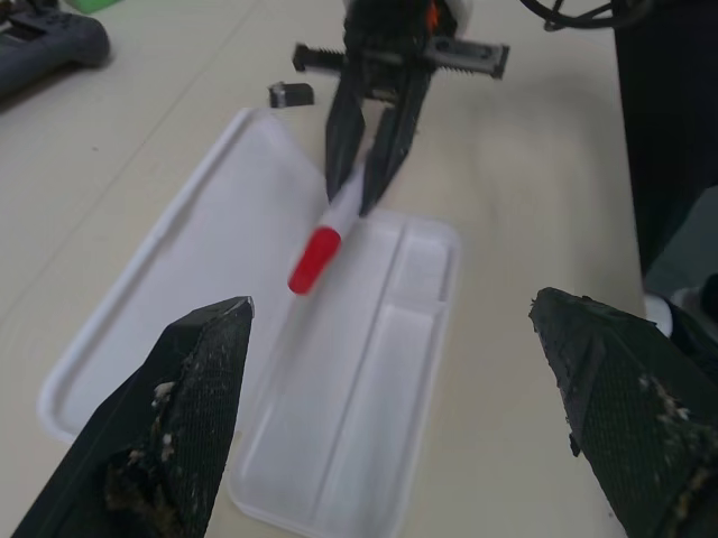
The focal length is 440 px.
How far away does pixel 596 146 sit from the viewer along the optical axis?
14.04 inches

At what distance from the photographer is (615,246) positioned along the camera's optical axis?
301 millimetres

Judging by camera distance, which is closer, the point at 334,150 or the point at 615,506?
the point at 615,506

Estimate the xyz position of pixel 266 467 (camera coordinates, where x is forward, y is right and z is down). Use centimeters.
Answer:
(22.1, -4.6, 9.9)

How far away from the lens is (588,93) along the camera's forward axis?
0.395m

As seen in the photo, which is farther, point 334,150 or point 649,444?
point 334,150

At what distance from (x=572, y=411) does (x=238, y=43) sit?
469 millimetres

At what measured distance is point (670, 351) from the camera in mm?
69

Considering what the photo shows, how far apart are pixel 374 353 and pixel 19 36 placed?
1.420 feet

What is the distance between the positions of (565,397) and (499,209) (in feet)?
0.809

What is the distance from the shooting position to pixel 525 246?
298mm

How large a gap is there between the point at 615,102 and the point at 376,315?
0.308 metres

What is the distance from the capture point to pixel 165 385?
0.065 m

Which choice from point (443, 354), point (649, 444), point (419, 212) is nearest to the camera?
point (649, 444)

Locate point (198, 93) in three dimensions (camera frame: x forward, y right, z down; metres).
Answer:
(0.394, -0.144, -0.161)

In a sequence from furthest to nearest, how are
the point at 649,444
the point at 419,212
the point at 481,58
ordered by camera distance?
1. the point at 419,212
2. the point at 481,58
3. the point at 649,444

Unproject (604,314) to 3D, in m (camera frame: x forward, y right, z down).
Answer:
(0.080, 0.045, 0.008)

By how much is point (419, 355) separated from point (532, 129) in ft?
0.754

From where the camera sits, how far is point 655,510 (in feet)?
0.208

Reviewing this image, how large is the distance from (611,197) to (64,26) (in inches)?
19.04

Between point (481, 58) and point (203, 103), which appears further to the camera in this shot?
point (203, 103)

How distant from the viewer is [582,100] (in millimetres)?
390

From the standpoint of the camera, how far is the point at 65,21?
0.395m
